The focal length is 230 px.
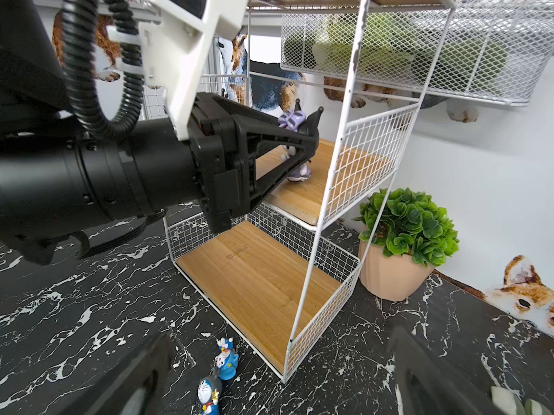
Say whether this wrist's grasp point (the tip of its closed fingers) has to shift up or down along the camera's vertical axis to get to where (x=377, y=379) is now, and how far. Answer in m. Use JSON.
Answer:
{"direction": "down", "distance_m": 0.178}

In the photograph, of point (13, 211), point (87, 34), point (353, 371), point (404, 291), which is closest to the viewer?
point (87, 34)

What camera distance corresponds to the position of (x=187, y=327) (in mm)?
375

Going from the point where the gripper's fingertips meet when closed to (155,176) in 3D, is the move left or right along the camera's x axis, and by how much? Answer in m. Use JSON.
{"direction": "left", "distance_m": 0.071}

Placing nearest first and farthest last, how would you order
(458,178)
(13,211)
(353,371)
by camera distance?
(13,211), (353,371), (458,178)

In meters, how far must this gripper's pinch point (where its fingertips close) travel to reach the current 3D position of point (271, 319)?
0.309

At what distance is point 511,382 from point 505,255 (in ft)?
0.643

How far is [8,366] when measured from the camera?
0.320 m

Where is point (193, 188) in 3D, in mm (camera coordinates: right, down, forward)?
(-51, -10, 145)

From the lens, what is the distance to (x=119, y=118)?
12.1 cm

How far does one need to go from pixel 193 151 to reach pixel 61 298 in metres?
0.456

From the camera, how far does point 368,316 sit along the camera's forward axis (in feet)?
1.324

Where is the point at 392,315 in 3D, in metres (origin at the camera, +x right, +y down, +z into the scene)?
(0.207, 0.180, 0.407)

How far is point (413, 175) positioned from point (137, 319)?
1.893ft

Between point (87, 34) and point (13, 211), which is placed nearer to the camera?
point (87, 34)

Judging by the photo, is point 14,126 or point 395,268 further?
point 395,268

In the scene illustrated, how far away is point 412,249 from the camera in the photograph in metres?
0.335

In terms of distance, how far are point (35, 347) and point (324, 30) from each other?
2.082 ft

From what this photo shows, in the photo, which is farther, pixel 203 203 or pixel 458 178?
pixel 458 178

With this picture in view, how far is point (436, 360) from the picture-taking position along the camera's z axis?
0.241 ft

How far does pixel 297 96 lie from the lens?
61.4 cm

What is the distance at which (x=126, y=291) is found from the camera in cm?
42.2

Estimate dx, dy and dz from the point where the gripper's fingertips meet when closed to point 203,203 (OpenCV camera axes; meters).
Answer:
(-0.051, -0.054, 0.059)

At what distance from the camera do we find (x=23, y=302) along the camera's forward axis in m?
0.396

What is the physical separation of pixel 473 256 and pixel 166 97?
577 millimetres

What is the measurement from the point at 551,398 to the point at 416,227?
29.2 centimetres

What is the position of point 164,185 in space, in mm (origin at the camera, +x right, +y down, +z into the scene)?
(-65, -12, 136)
